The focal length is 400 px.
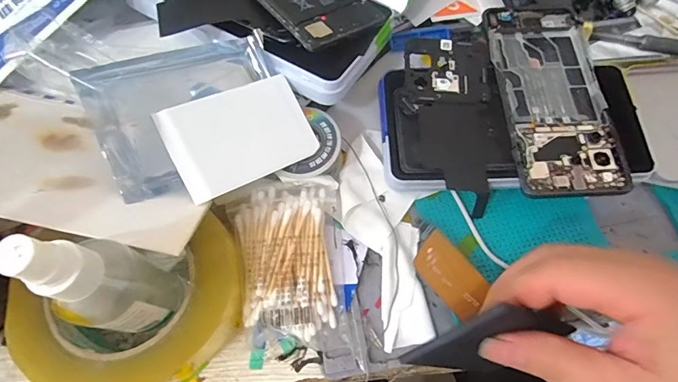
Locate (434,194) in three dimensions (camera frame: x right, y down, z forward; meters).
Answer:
(0.069, 0.003, 0.291)

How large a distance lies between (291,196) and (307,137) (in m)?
0.042

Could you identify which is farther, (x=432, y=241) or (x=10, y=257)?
(x=432, y=241)

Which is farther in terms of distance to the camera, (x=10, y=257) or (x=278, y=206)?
(x=278, y=206)

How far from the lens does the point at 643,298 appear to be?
16.7cm

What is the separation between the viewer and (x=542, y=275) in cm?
18.8

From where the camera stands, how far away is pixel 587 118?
290mm

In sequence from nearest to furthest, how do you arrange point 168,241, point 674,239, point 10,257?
1. point 10,257
2. point 168,241
3. point 674,239

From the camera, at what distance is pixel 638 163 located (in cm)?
28.0

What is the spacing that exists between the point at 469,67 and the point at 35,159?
0.294 metres

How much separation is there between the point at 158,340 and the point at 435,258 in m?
0.171

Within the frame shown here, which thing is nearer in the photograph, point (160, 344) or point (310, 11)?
point (160, 344)

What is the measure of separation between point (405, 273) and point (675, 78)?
0.866 ft

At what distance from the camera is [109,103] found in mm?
225

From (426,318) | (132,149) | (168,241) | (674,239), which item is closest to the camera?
(168,241)

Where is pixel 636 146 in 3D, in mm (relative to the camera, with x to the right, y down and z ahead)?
(212, -32, 285)

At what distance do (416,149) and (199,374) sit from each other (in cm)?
20.8

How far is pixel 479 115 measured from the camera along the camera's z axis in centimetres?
29.8

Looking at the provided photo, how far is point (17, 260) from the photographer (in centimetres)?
13.8

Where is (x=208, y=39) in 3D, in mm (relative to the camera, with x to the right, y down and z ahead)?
(-94, -109, 286)

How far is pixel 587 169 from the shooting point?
0.887 ft

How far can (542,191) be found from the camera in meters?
0.265

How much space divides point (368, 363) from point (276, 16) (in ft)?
0.769
